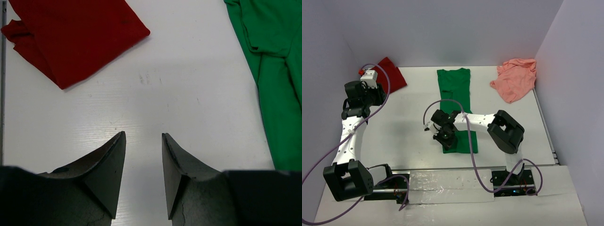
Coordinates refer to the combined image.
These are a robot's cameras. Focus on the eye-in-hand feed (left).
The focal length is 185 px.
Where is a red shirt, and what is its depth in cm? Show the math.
Position in the image: (76, 33)
Edge pixels: (14, 44), (135, 44)
Apparent span = 135 - 14 = 121 px
Physical span ≈ 22.8 cm
Depth = focal length * physical span / apparent span = 185 * 22.8 / 121 = 34.9 cm
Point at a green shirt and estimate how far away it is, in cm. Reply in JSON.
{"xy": [278, 70], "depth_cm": 39.1}
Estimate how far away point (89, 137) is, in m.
0.340
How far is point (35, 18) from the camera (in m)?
0.349
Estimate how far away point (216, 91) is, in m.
0.385
